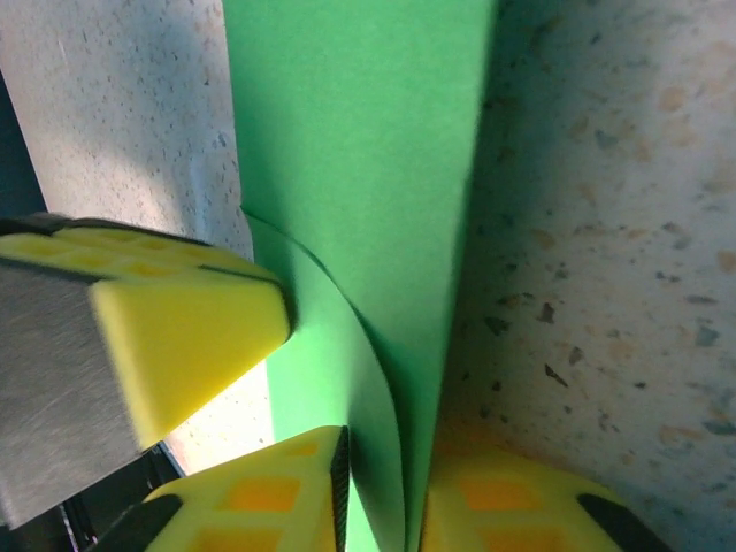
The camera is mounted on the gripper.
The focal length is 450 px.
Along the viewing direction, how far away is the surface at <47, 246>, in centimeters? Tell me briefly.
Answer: I'd say 9.7 cm.
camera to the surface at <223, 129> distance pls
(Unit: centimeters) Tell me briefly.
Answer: About 12.8 cm from the camera.
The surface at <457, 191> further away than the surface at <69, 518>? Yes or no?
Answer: No.
